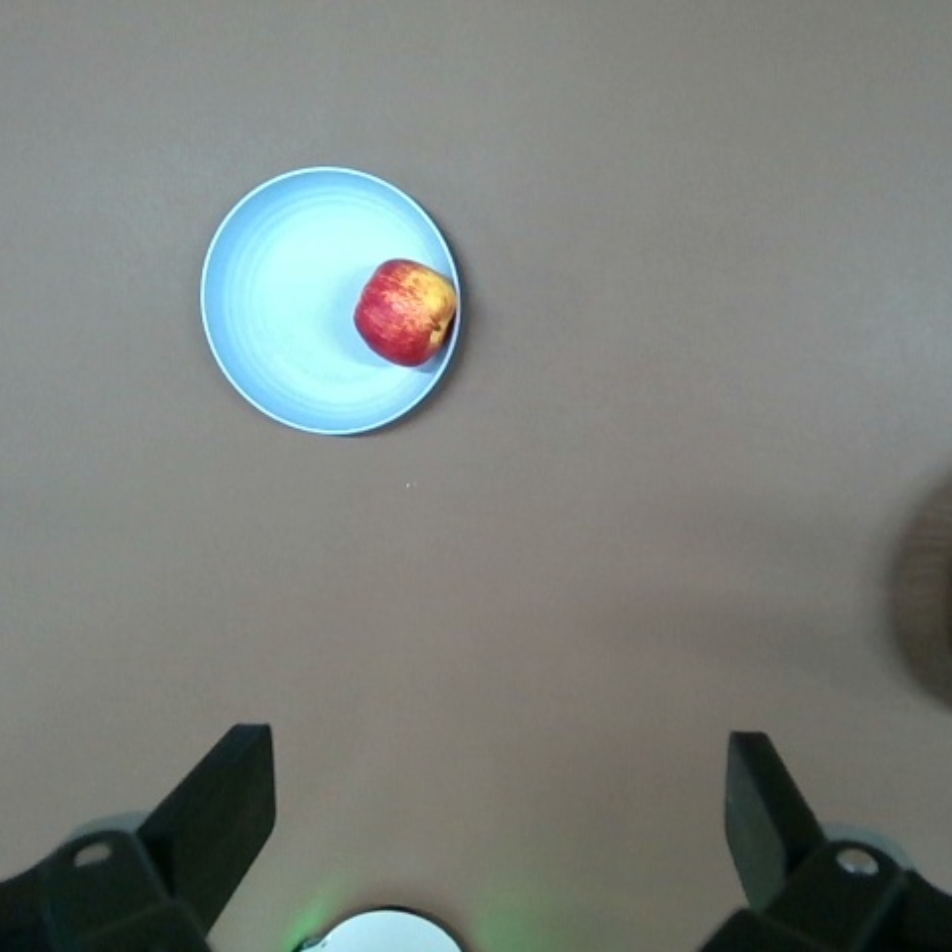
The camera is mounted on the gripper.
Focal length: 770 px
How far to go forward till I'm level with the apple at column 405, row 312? 393 mm
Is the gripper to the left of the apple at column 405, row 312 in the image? no
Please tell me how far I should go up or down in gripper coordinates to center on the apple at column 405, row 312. up: 150 mm
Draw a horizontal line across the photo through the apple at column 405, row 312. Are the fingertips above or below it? below
